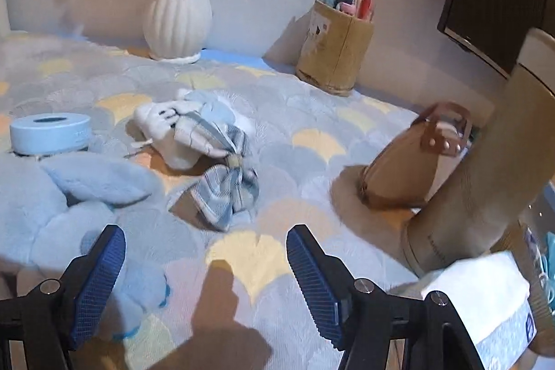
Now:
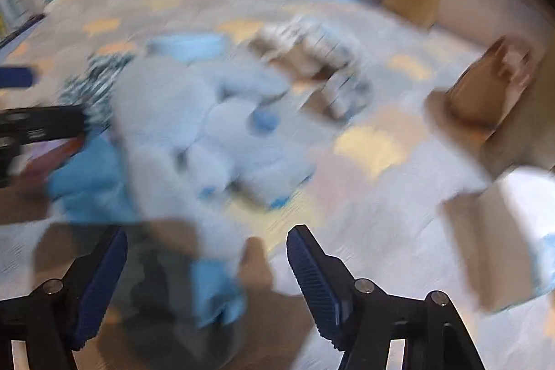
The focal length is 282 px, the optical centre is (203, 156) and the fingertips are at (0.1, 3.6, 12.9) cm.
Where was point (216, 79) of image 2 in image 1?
[64, 182]
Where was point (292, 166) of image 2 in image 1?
[146, 289]
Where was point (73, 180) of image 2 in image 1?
out of view
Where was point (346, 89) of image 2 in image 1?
[226, 186]
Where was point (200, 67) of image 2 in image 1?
[48, 165]
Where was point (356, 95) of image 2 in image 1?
[241, 190]
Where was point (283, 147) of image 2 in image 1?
[135, 266]
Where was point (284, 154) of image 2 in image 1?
[136, 274]
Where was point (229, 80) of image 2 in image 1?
[76, 185]
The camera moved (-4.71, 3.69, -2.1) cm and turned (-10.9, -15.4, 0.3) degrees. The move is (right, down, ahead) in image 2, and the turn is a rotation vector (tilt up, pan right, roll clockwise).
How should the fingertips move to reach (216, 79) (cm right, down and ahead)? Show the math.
Match in image 1: (64, 182)
Lens distortion: too large to triangulate
Depth by eye ≈ 18.0 cm
Right of the camera ≈ 0.9 cm
Down from the camera ≈ -5.1 cm
Offset = (right, down, depth) − fingertips = (0.9, -5.1, 18.0) − (0.1, 3.6, 12.9) = (0.8, -8.7, 5.1) cm
Would the fingertips close on that exact spot? no
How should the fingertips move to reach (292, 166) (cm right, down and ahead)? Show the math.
Match in image 1: (146, 289)
Lens distortion: too large to triangulate
Depth by eye ≈ 15.7 cm
Right of the camera ≈ 5.1 cm
Down from the camera ≈ 0.6 cm
Offset = (right, down, depth) − fingertips = (5.1, 0.6, 15.7) − (0.1, 3.6, 12.9) = (5.0, -3.0, 2.8) cm
Would the fingertips close on that exact spot? no
